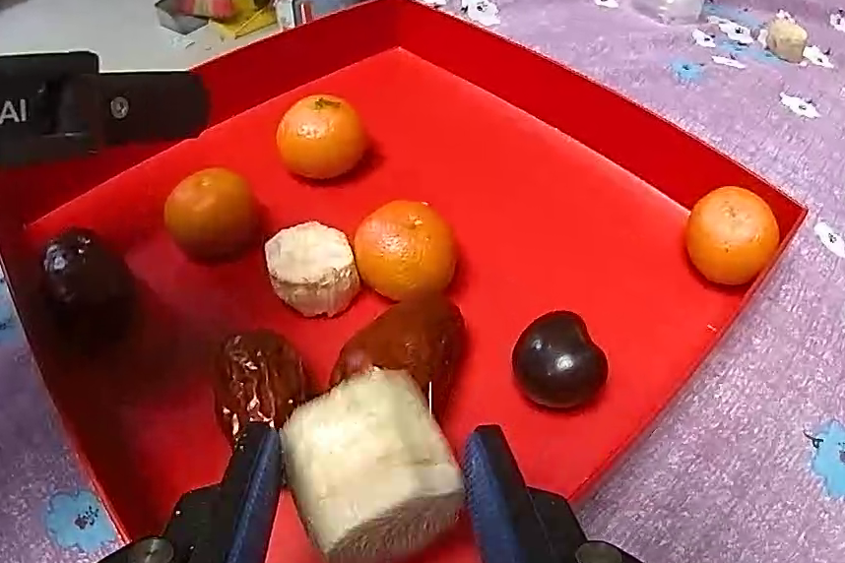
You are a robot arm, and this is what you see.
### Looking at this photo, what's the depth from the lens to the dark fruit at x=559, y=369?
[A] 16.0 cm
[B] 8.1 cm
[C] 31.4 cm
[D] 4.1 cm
A

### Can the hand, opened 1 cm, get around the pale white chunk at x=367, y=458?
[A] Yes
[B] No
B

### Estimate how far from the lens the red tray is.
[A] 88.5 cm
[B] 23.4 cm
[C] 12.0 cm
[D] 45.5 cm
B

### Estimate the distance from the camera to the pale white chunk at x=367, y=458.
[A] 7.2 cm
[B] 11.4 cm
B

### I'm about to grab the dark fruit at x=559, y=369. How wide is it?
2.5 cm

